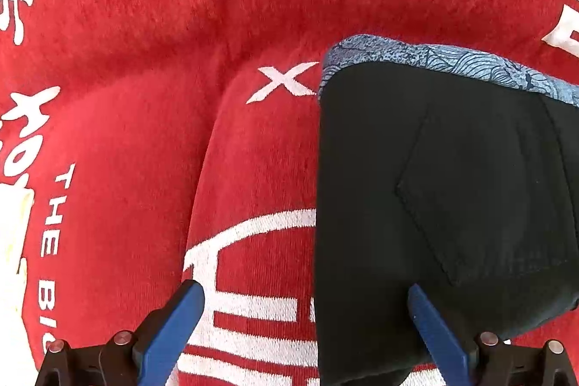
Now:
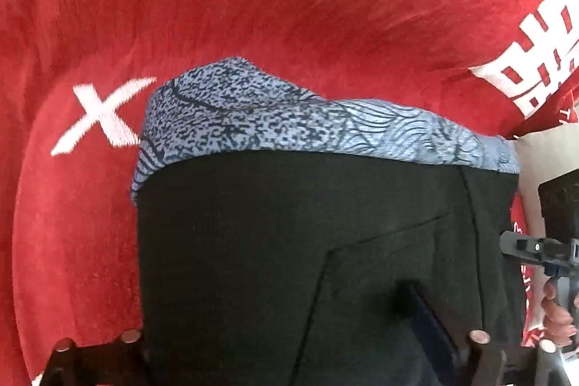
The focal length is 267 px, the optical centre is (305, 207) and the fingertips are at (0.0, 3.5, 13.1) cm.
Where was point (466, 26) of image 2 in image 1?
[520, 2]
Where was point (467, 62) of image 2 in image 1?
[538, 33]
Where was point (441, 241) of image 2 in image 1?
[526, 140]
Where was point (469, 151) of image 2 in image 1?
[540, 80]
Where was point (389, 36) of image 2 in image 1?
[469, 22]
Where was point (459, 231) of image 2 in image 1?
[541, 136]
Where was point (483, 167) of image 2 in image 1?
[558, 98]
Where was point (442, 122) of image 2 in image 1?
[514, 63]
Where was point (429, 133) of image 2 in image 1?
[502, 66]
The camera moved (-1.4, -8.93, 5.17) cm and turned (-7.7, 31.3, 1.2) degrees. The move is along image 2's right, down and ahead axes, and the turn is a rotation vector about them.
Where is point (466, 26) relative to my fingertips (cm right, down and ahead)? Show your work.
In image 1: (520, 2)
Lens distortion: too large to triangulate
Estimated depth ≈ 14.7 cm
Right of the camera ≈ 12.8 cm
Down from the camera ≈ -14.4 cm
From the fingertips = (right, down, depth) - fingertips = (12.8, -14.4, 14.7) - (0.0, 3.5, 13.1) = (12.8, -17.9, 1.6) cm
Between the fingers? no
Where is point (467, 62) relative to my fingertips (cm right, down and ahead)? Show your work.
In image 1: (538, 33)
Lens distortion: too large to triangulate
Estimated depth ≈ 19.8 cm
Right of the camera ≈ 15.9 cm
Down from the camera ≈ -14.2 cm
From the fingertips = (right, down, depth) - fingertips = (15.9, -14.2, 19.8) - (0.0, 3.5, 13.1) = (15.9, -17.7, 6.7) cm
Between the fingers? no
